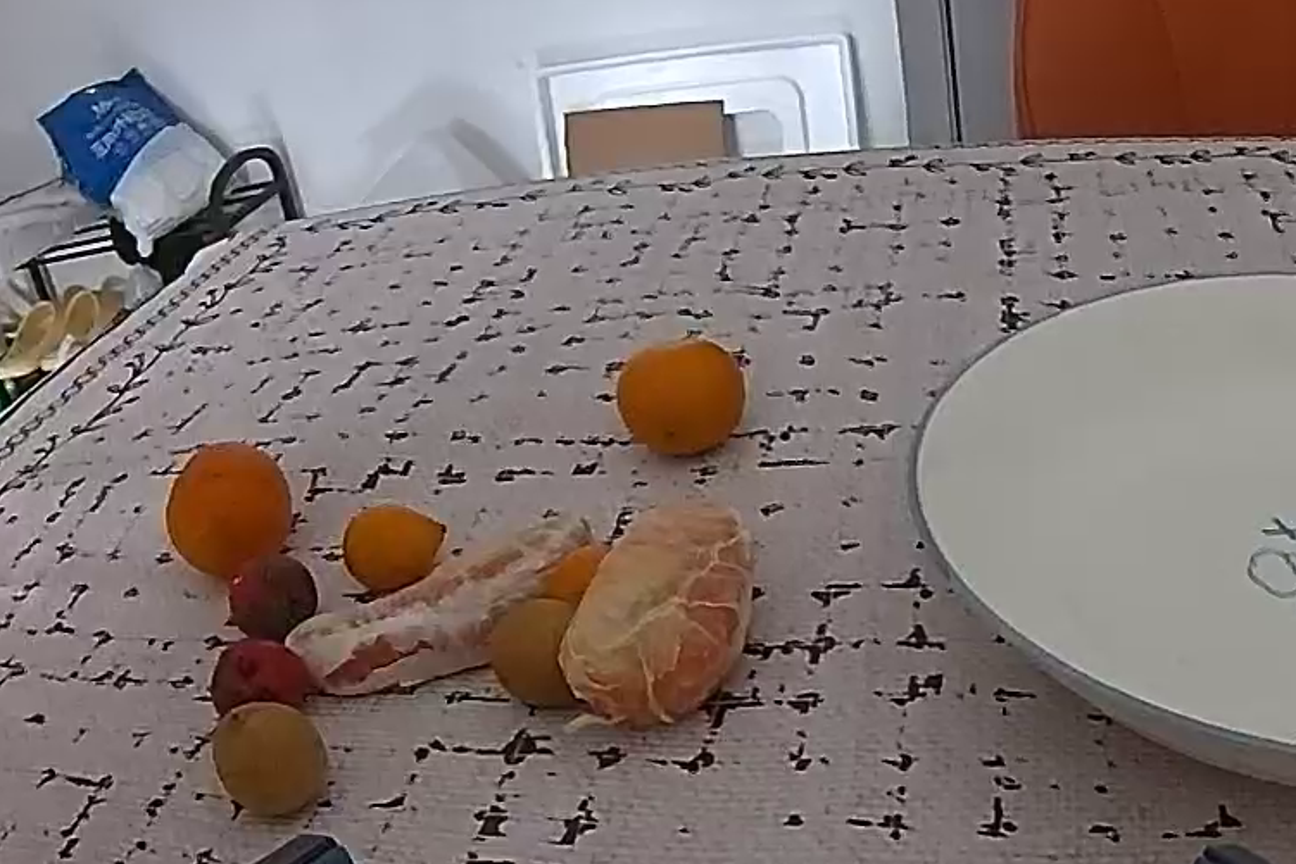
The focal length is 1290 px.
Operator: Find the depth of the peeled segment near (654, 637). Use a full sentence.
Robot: The peeled segment near (654, 637) appears at a camera distance of 282 mm.
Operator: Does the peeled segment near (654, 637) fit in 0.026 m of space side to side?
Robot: No
